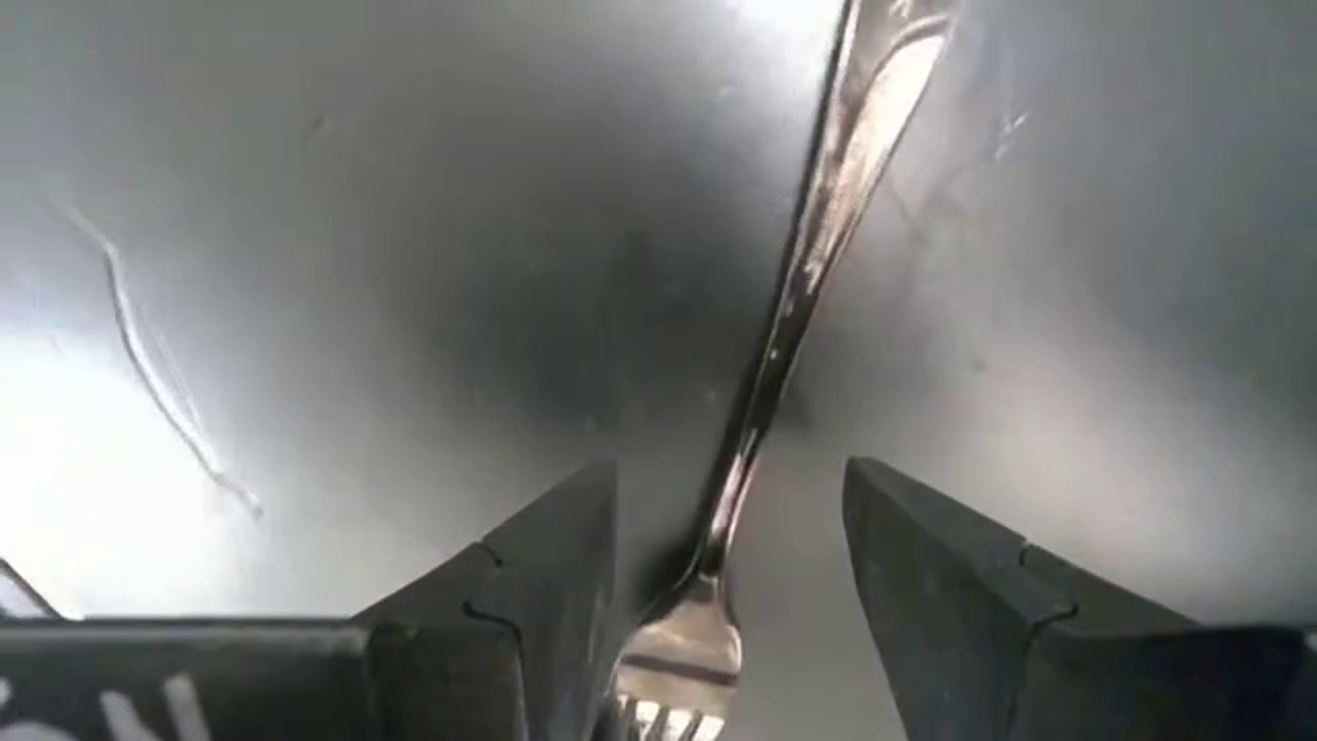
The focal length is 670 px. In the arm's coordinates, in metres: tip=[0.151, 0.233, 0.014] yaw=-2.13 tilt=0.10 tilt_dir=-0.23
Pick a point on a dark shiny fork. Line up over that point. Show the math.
Dark shiny fork: at (793, 309)
Where the gripper would land: (728, 452)
Offset right in the picture ≈ 0.010 m
Offset up in the picture ≈ 0.027 m
Picture right, in the arm's axes = (cos(yaw), sin(yaw)) = (cos(-2.13), sin(-2.13)) = (-0.531, -0.848)
Picture up, in the arm's axes = (-sin(yaw), cos(yaw)) = (0.848, -0.531)
Move = offset right × picture right + offset up × picture up = 0.010 × (-0.531, -0.848) + 0.027 × (0.848, -0.531) = (0.018, -0.023) m
Target = tip + move = (0.151, 0.233) + (0.018, -0.023) = (0.169, 0.210) m
Length of the move = √(0.018² + (-0.023)²) = 0.029 m
Lined up to begin with (within 0.02 m)? 0.029 ≥ 0.02, so no
